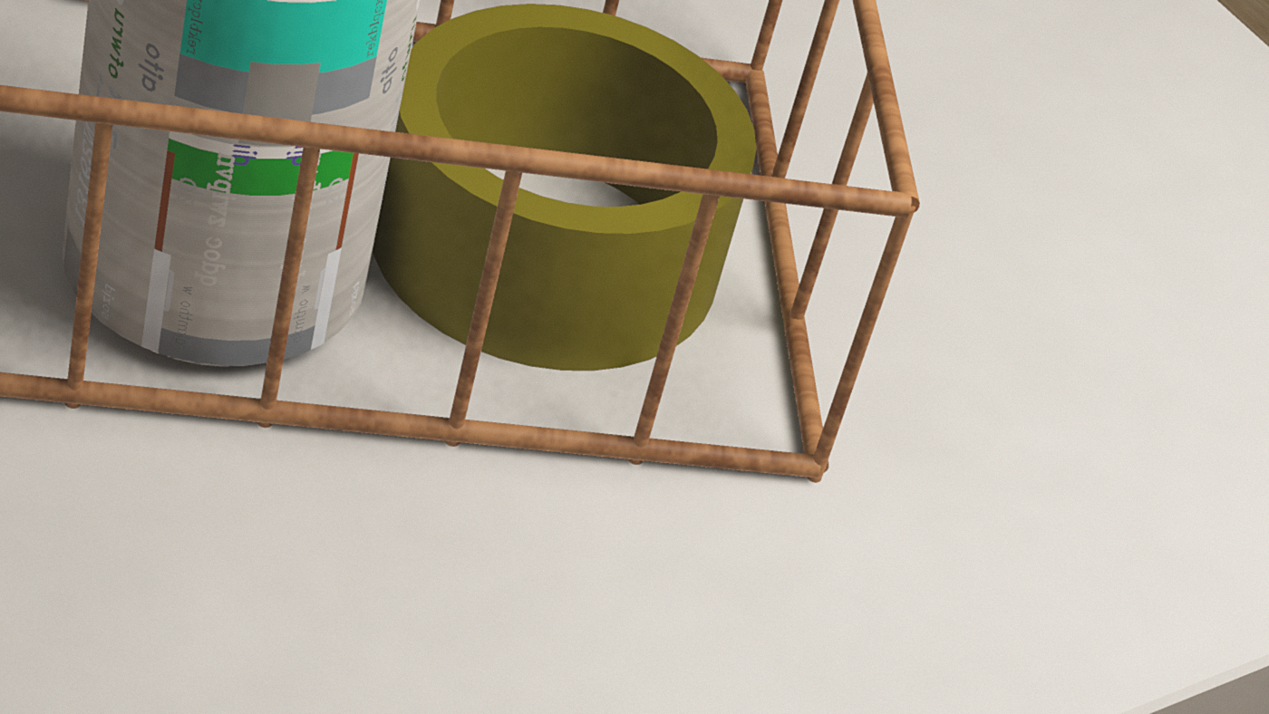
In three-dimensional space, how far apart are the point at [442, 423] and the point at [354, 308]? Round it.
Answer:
0.04 m
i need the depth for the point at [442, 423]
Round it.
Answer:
0.76 m
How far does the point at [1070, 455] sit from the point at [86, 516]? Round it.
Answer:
0.26 m
